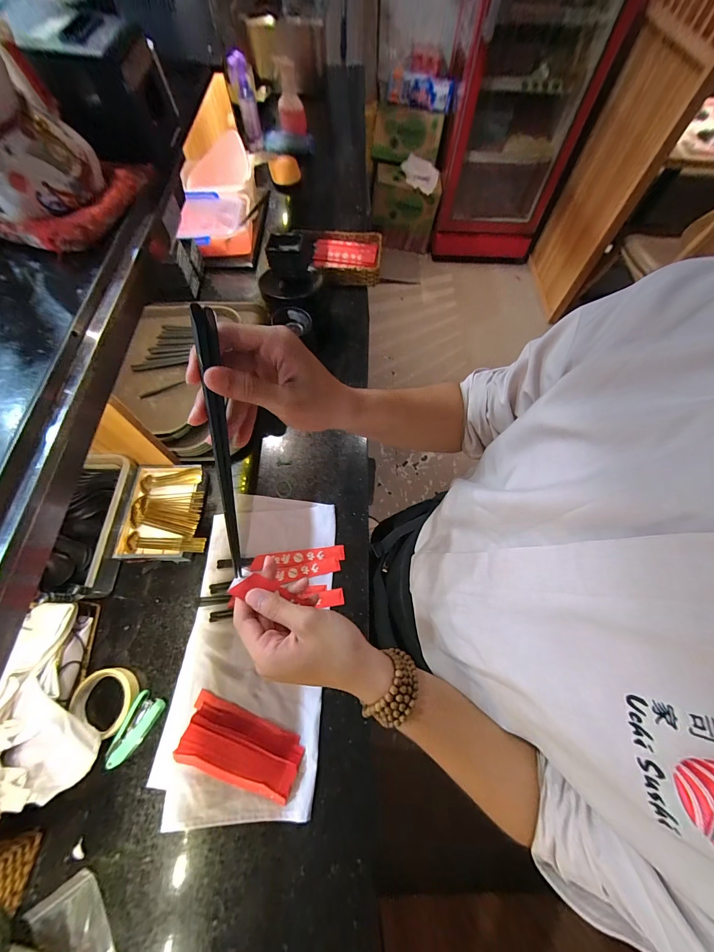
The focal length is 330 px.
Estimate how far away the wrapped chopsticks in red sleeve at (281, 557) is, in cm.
59.0
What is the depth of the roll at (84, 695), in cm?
49.9
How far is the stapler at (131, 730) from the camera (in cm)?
48.5
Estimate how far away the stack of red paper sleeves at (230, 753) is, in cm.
47.3
